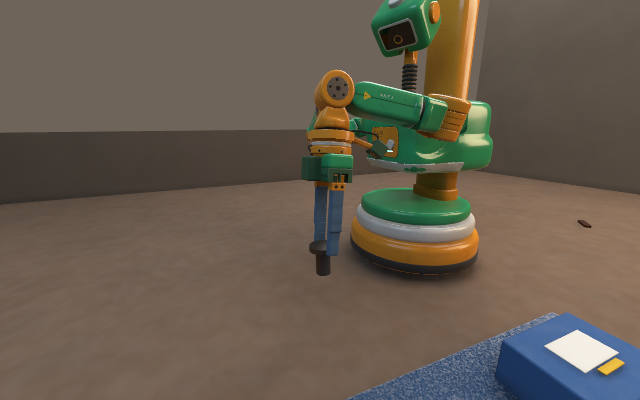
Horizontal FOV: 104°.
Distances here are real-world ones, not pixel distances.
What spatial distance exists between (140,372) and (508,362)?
0.641m

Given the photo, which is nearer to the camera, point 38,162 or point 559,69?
point 38,162

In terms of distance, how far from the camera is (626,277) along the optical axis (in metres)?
0.744

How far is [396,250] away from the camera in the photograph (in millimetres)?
730

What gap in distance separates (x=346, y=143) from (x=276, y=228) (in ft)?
2.826

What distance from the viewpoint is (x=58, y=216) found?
4.541 ft

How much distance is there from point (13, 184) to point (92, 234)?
1137 mm

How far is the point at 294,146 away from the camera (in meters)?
2.254

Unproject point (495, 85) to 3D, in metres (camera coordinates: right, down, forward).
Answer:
(1.682, -1.097, 2.427)

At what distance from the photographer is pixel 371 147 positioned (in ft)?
1.309

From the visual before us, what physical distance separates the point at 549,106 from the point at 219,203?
265.2cm

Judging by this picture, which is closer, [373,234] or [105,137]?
[373,234]

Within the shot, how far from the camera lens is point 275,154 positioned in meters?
2.210

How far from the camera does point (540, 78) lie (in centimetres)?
208.9

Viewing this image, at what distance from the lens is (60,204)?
5.332 feet

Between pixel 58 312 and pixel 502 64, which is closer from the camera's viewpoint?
pixel 58 312

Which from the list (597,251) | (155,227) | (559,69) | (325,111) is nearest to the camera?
(325,111)

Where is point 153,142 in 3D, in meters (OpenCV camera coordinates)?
(-1.227, -0.424, 1.866)

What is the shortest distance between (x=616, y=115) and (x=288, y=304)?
249.0 cm

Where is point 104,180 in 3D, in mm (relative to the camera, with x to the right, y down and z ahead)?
(-1543, -140, 1814)

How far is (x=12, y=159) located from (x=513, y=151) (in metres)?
3.823

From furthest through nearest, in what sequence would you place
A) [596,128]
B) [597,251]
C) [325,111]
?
[596,128] > [597,251] > [325,111]

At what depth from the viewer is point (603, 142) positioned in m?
1.786
